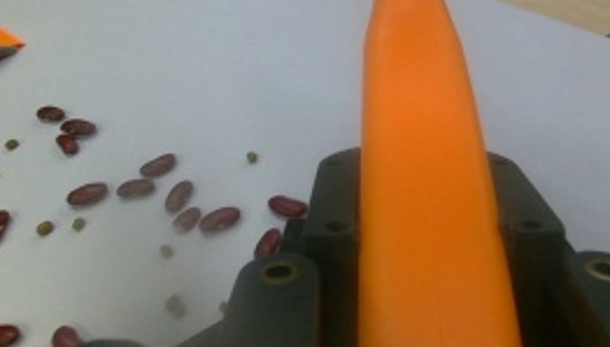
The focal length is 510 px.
Q: Estimate the camera's range to the spot at <492, 145>.
A) 4.3 inches B) 1.2 inches C) 8.1 inches D) 2.3 inches
A: C)
Q: What is the distance between the spot at <257, 292> and the spot at <492, 145>, measured point to point?
A) 13.6 inches B) 6.5 inches
A: B)
Q: depth of the spot at <380, 257>
A) 0.6 inches B) 1.3 inches C) 2.9 inches D) 0.3 inches
A: C)
Q: Please tell me the depth of the spot at <462, 301> as seen from the camera.
A) 2.6 inches B) 1.7 inches C) 4.0 inches
A: A)
Q: I need the actual distance from the spot at <462, 301> to the spot at <366, 287>, not the on-screen one. In inches, please.
A: 0.5 inches
Q: Find the difference in distance from the camera, the spot at <350, 140> versus the spot at <366, 287>.
A) 8.6 inches B) 5.8 inches
A: B)
